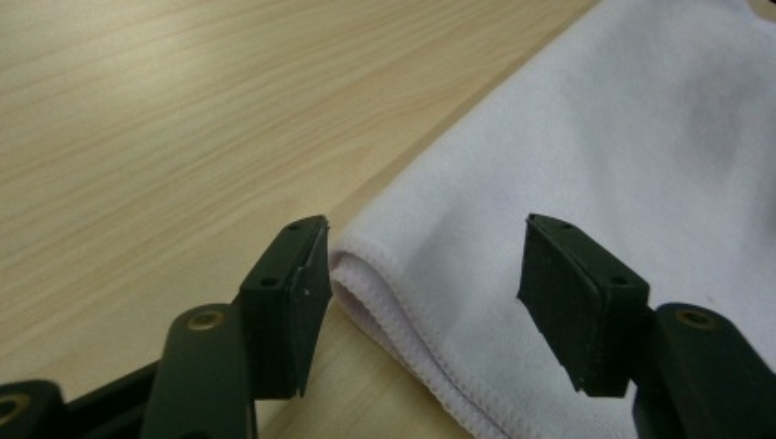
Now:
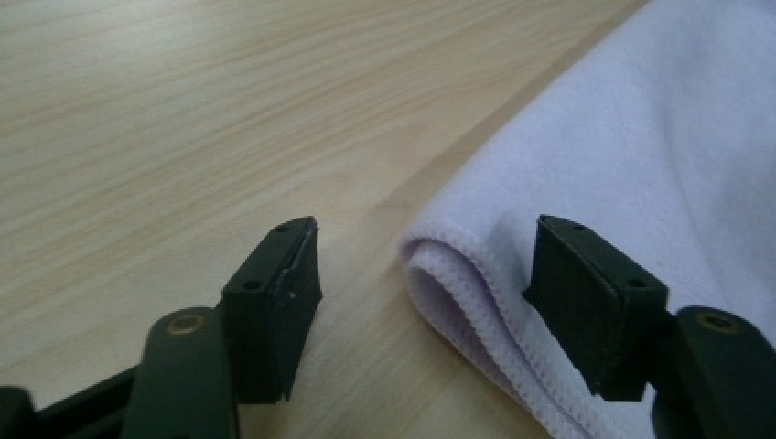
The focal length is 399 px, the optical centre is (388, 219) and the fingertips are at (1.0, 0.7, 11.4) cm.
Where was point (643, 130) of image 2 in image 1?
[568, 133]
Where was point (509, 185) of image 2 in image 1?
[424, 194]
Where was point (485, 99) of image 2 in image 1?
[430, 117]
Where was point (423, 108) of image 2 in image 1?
[368, 132]
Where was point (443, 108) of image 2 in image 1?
[388, 130]
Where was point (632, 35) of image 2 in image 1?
[567, 44]
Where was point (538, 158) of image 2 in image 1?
[459, 164]
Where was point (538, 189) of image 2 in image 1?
[457, 194]
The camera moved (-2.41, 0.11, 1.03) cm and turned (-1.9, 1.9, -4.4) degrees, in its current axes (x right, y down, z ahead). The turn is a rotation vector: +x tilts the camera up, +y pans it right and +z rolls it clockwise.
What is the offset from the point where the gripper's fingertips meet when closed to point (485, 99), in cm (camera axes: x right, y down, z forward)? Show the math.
Same point in image 1: (430, 117)
Lens distortion: small
Corrected for the turn = (430, 117) rotated by (1.9, -1.9, 4.4) degrees = (425, 106)
Parallax in x = 425 - 485 = -60 px
Pixels from centre = 425 - 388 = 37 px
Depth = (focal length * move right - pixels from centre * move ahead) / parallax = (399 * (-2.41) - 37 * 1.03) / (-60) = (-961.59 - 38.11) / (-60) = -999.7 / (-60) = 16.7 cm
Right of the camera = (x - centre x) * depth / focal length = (485 - 388) * 16.7 / 399 = 4.1 cm
Down from the camera = (y - centre y) * depth / focal length = (99 - 219) * 16.7 / 399 = -5.0 cm
From the fingertips = (right, down, depth) - fingertips = (4.1, -5.0, 16.7) - (1.0, 0.7, 11.4) = (3.1, -5.7, 5.3) cm
Is that point where the fingertips would close? no
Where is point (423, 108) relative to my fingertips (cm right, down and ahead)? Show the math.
Same point in image 1: (368, 132)
Lens distortion: small
Corrected for the turn = (368, 132) rotated by (1.9, -1.9, 4.4) degrees = (362, 116)
Parallax in x = 362 - 423 = -61 px
Pixels from centre = 362 - 388 = -26 px
Depth = (focal length * move right - pixels from centre * move ahead) / parallax = (399 * (-2.41) - (-26) * 1.03) / (-61) = (-961.59 - (-26.78)) / (-61) = -934.81 / (-61) = 15.3 cm
Right of the camera = (x - centre x) * depth / focal length = (423 - 388) * 15.3 / 399 = 1.3 cm
Down from the camera = (y - centre y) * depth / focal length = (108 - 219) * 15.3 / 399 = -4.3 cm
From the fingertips = (right, down, depth) - fingertips = (1.3, -4.3, 15.3) - (1.0, 0.7, 11.4) = (0.3, -5.0, 3.9) cm
Is that point where the fingertips would close? no
